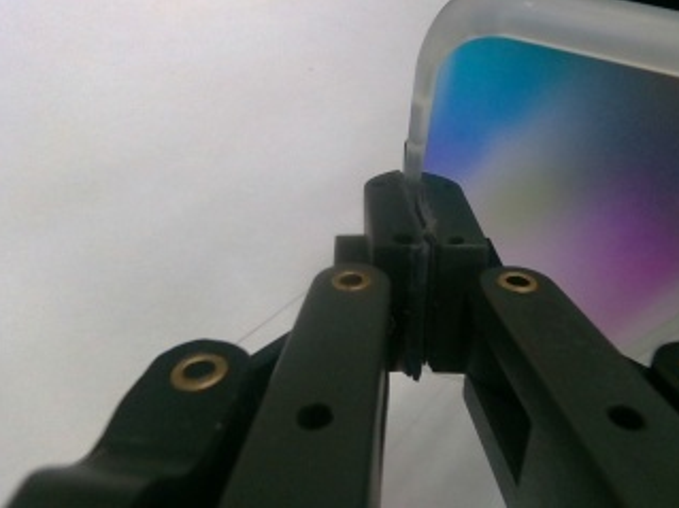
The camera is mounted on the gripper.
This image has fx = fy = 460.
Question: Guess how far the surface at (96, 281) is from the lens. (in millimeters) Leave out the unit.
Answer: 239

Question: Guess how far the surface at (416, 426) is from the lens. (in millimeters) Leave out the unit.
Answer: 244

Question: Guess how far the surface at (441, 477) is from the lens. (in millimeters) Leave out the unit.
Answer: 234

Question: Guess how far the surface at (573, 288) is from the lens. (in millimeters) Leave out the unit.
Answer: 169

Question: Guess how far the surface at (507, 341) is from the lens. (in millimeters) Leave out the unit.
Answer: 67

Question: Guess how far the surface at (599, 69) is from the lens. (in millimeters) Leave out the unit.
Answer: 100

